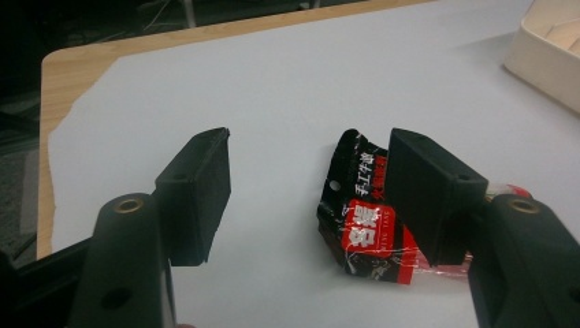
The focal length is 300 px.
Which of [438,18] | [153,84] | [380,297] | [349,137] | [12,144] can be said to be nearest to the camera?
[380,297]

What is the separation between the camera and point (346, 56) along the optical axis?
14.23 inches

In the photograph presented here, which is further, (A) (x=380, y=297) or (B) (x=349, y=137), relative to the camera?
(B) (x=349, y=137)

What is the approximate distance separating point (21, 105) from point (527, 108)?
1.505m

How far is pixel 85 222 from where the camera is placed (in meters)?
0.199

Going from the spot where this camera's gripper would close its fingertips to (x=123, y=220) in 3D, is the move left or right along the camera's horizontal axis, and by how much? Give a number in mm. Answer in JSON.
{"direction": "left", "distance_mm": 44}

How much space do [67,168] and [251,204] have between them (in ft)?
0.475

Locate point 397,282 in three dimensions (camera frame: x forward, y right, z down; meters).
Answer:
(0.185, 0.067, 0.074)

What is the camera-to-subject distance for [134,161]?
23.5 cm

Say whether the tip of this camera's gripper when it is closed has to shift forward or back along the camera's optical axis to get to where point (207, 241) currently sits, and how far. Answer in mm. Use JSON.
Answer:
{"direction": "back", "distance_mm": 22}

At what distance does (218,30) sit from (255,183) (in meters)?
0.272

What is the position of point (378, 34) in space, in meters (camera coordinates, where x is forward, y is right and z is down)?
(0.406, 0.121, -0.178)

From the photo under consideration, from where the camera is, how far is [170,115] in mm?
273

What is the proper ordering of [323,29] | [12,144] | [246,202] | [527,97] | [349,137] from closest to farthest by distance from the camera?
[246,202], [349,137], [527,97], [323,29], [12,144]

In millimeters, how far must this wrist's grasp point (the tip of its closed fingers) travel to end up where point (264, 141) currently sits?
155

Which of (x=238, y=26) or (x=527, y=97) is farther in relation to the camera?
(x=238, y=26)

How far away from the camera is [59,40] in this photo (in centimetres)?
149.3

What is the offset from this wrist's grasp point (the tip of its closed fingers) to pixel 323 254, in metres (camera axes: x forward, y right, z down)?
(0.089, 0.017, 0.065)

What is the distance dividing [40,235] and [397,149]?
0.234 m

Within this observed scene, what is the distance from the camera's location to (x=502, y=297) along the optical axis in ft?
0.199

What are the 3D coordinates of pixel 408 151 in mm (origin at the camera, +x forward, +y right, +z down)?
(95, 38, -4)

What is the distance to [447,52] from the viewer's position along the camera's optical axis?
0.386 m

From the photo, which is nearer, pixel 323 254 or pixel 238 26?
pixel 323 254

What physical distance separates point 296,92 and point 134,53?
195 millimetres

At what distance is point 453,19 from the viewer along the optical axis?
457 millimetres

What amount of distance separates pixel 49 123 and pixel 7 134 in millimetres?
1157

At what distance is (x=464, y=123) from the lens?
0.965 ft
